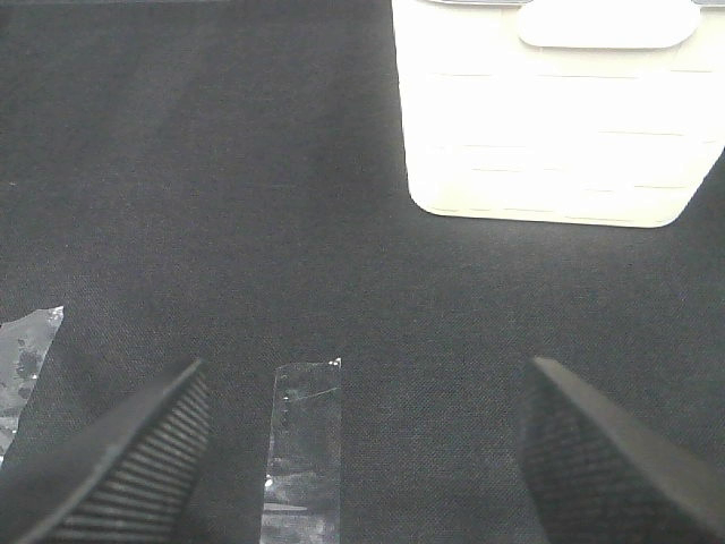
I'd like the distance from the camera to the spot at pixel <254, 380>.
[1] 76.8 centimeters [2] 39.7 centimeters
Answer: [2] 39.7 centimeters
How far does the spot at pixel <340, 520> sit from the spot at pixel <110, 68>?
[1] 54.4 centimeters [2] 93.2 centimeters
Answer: [1] 54.4 centimeters
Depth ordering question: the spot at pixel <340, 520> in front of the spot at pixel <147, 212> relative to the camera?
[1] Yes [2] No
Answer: [1] Yes
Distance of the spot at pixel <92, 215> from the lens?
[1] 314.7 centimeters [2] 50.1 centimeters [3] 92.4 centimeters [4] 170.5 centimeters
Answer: [2] 50.1 centimeters
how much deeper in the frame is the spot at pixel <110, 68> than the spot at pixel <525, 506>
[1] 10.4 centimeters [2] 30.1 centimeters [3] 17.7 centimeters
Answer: [2] 30.1 centimeters
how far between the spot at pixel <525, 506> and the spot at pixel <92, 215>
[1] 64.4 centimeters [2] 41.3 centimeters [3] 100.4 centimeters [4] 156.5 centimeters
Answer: [2] 41.3 centimeters
